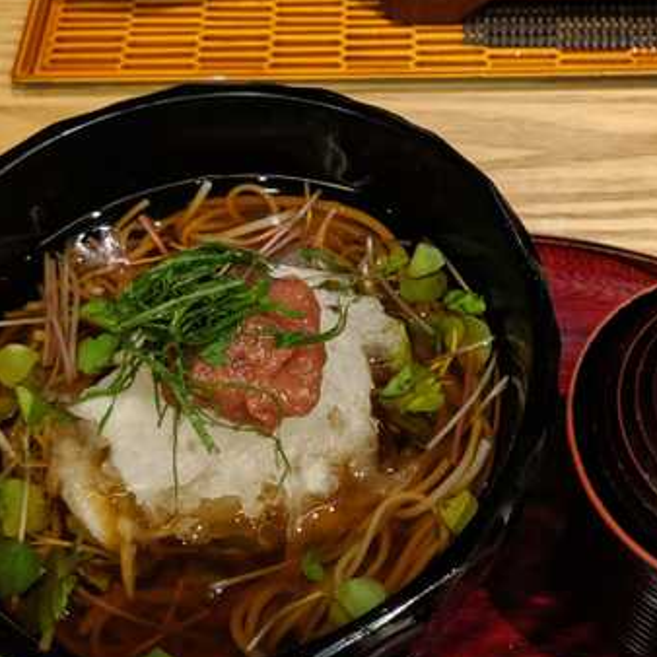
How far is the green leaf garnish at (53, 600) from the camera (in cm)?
36.4
